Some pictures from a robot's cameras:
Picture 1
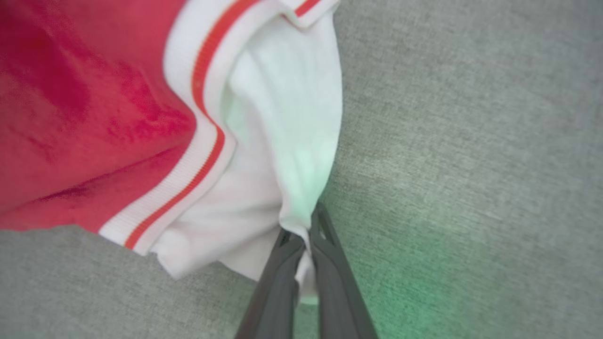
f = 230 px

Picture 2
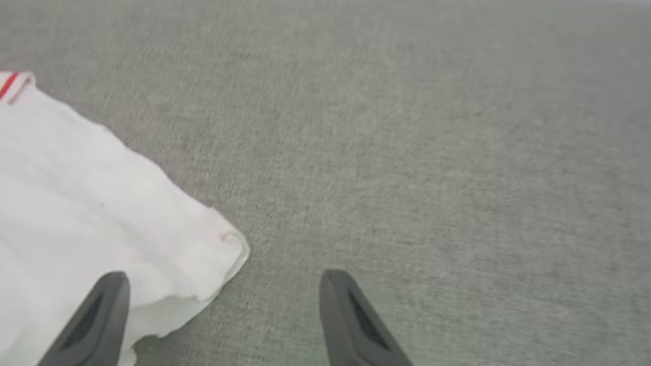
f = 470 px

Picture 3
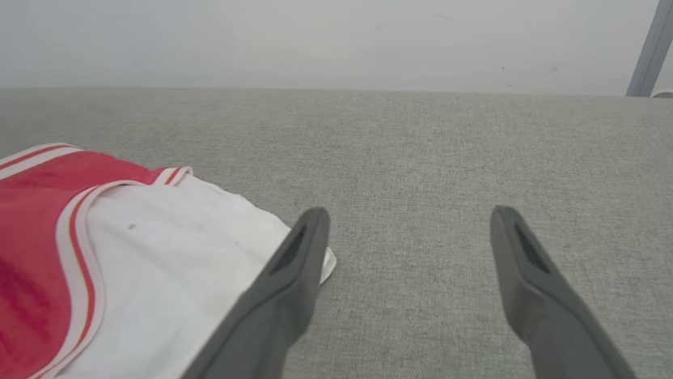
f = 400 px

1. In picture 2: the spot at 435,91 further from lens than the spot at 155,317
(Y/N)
Y
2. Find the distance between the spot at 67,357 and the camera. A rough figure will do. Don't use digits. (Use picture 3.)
Eighteen centimetres
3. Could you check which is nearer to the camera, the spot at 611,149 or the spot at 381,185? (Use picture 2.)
The spot at 381,185
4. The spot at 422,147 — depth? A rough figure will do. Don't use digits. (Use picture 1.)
Nine centimetres
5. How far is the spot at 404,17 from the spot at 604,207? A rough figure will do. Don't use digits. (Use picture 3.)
Thirty-four centimetres
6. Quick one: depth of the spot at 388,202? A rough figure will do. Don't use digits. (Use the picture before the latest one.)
Eighteen centimetres
